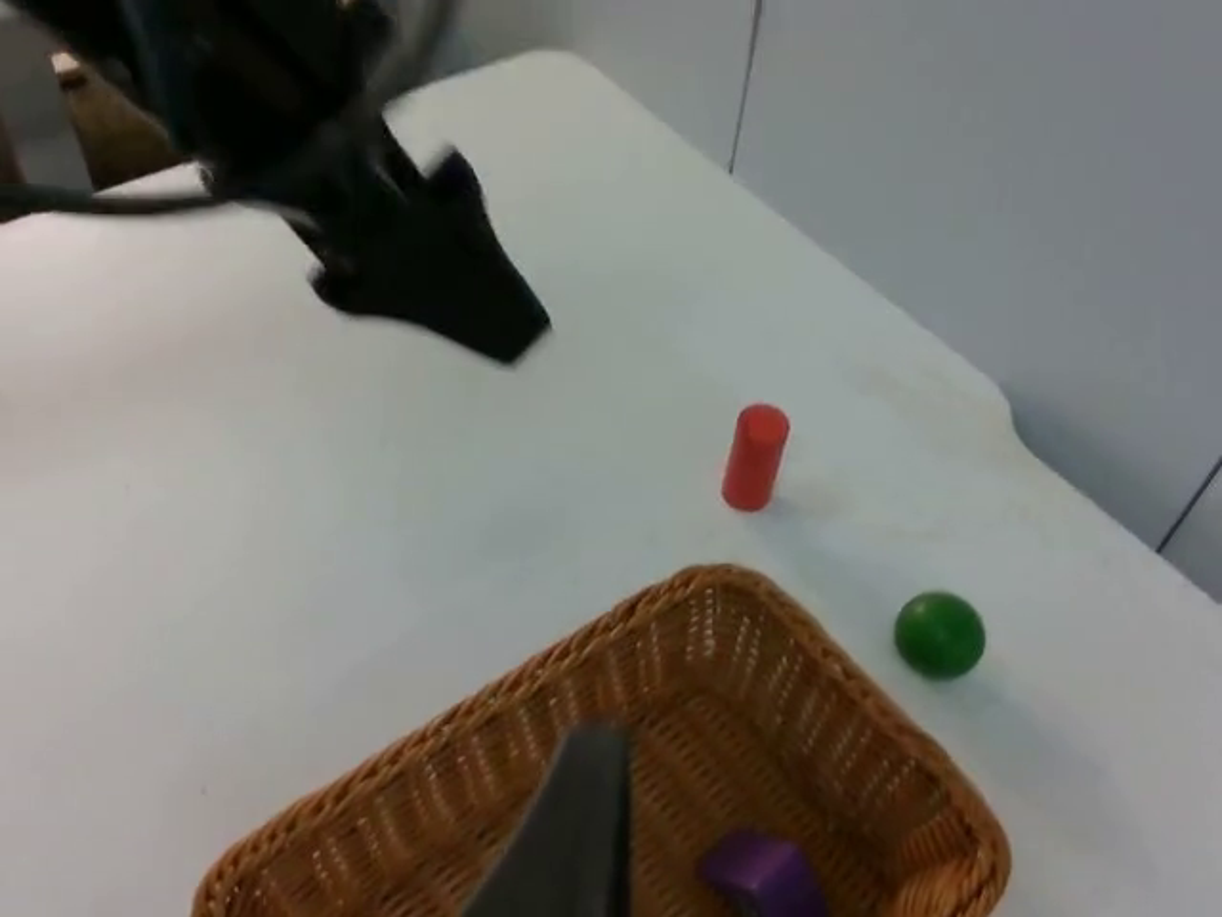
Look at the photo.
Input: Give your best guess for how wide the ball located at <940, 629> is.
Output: 0.044 m
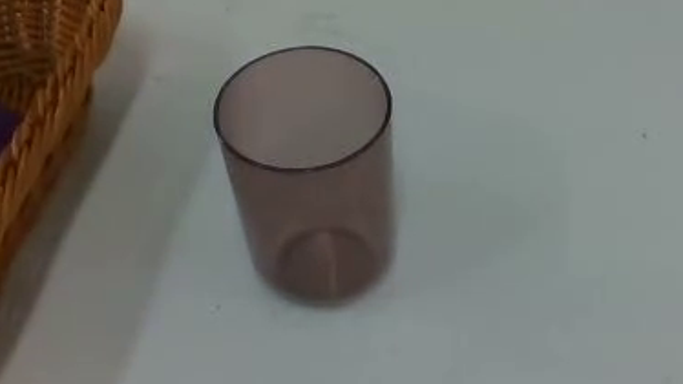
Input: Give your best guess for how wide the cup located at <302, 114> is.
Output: 0.063 m
